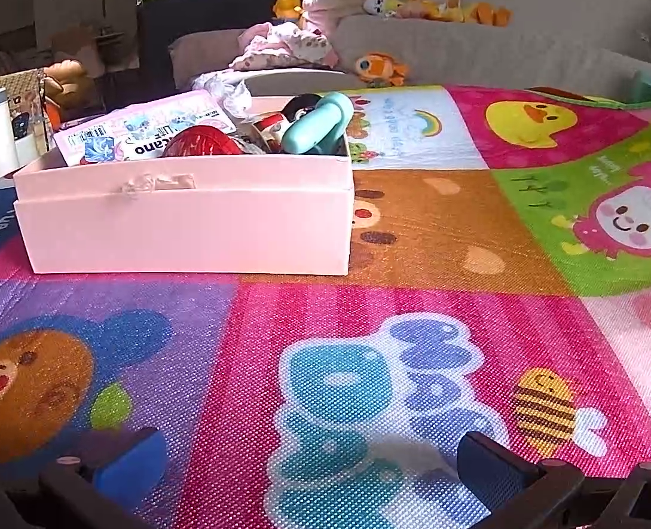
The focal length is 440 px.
Work out how far the surface at (58,435) is from the camera's viewpoint. Measure in centimeters. Answer in JSON. Answer: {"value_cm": 14.2}
how far is it the surface at (483,92) to the surface at (566,242)
Measure in centimeters. Answer in JSON. Answer: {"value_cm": 30.5}
Is the surface at (170,189) nearer to the point the photo was taken from than the surface at (533,46)? Answer in JSON. Answer: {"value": true}
